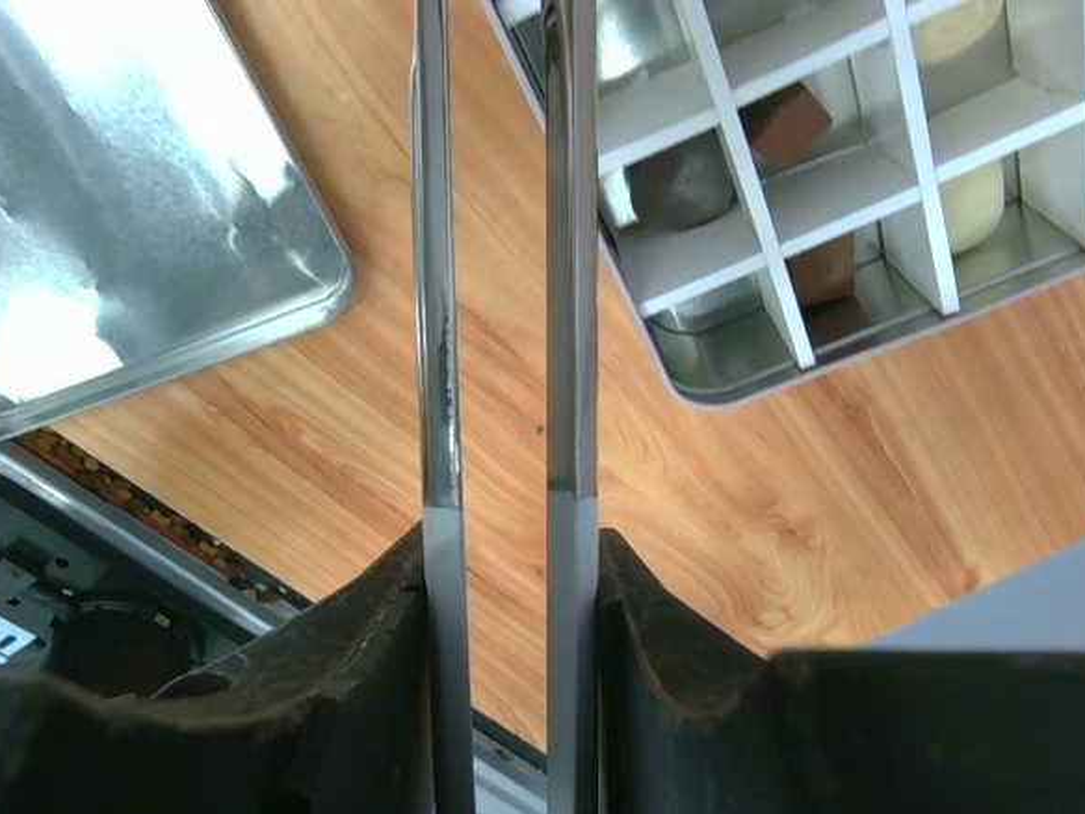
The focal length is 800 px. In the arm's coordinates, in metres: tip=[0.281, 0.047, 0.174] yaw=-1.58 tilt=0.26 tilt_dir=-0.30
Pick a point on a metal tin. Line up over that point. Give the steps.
Metal tin: pixel (52, 231)
Where the gripper would land: (502, 225)
Error right in the picture: about -0.155 m
Error up in the picture: about 0.004 m
Picture right, in the arm's axes = (cos(yaw), sin(yaw)) = (cos(-1.58), sin(-1.58)) = (-0.009, -1.000)
Picture up, in the arm's axes = (-sin(yaw), cos(yaw)) = (1.000, -0.009)
Move = error right * picture right + error up * picture up = -0.155 * (-0.009, -1.000) + 0.004 * (1.000, -0.009) = (0.005, 0.155) m
Target = tip + move = (0.281, 0.047) + (0.005, 0.155) = (0.286, 0.202) m
Length of the move = sqrt(0.005^2 + 0.155^2) = 0.155 m
Lined up already (within 0.02 m)? 0.155 >= 0.02, so no
